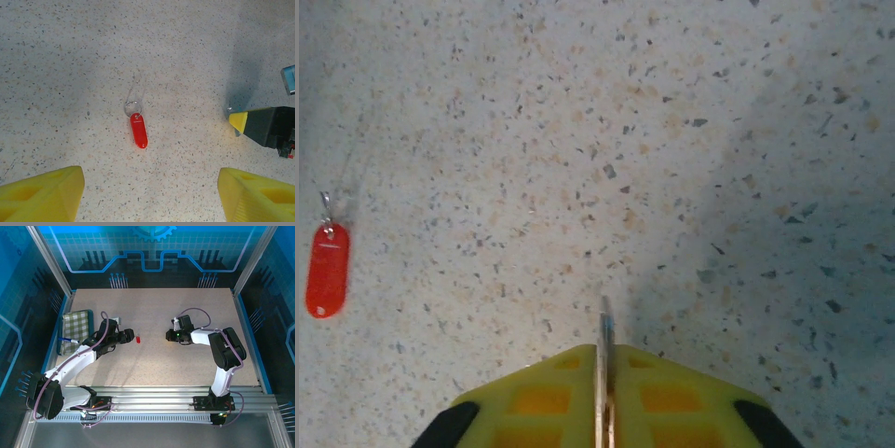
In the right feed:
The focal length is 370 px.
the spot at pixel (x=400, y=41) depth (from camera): 6.7in.
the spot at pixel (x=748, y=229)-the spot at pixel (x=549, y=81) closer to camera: The spot at pixel (x=748, y=229).
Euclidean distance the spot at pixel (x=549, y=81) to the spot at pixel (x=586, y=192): 1.6in.
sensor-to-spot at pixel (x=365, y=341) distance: 6.8in.
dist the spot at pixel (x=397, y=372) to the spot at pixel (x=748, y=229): 6.1in.
